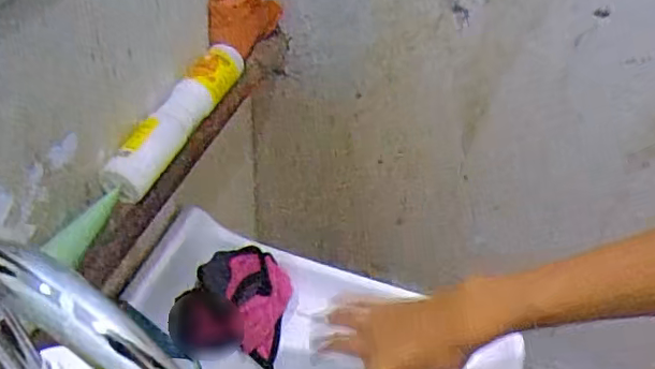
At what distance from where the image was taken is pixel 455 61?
0.70 m

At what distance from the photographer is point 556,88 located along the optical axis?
66.8cm

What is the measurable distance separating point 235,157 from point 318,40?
26.4cm

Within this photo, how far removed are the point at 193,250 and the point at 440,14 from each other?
37.1cm

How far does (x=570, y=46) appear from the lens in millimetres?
628

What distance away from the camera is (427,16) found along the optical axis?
2.196ft

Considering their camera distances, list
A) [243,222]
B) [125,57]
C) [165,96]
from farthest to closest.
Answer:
[243,222]
[165,96]
[125,57]

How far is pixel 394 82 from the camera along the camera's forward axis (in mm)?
742

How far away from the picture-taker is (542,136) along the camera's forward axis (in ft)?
2.33

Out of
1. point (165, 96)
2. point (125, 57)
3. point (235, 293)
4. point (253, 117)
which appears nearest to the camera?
point (125, 57)

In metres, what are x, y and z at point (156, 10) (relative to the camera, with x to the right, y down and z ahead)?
(-0.152, -0.155, 0.557)

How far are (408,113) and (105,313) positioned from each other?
2.011 ft

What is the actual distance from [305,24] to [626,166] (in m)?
0.40

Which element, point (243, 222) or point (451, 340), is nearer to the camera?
point (451, 340)

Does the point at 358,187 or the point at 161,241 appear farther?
the point at 358,187

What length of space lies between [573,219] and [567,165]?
0.09 metres

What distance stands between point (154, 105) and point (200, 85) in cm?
6.3

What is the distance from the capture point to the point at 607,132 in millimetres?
675

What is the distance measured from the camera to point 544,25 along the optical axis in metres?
0.62

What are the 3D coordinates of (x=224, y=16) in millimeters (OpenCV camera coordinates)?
(-108, -177, 659)

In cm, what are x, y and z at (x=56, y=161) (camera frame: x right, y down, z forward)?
(-21.1, -1.8, 48.6)

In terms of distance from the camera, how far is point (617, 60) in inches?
24.61

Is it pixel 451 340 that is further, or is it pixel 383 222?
pixel 383 222
